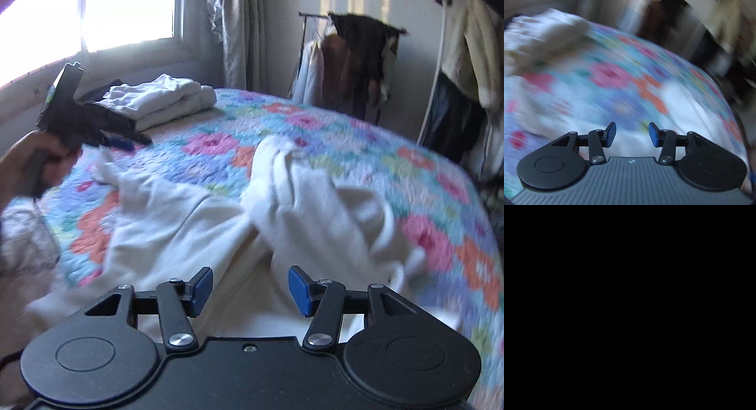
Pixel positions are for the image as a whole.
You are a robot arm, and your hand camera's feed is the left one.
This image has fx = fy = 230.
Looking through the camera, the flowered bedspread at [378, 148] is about 63.9 cm away.
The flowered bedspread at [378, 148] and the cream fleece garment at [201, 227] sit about 61.9 cm from each other.
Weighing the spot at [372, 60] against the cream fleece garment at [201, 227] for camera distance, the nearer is the cream fleece garment at [201, 227].
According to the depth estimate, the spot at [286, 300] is 24.4 cm from the camera.
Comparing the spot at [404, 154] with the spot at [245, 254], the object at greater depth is the spot at [404, 154].
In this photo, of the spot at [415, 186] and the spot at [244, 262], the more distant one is the spot at [415, 186].
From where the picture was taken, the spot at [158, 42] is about 107.4 cm away.
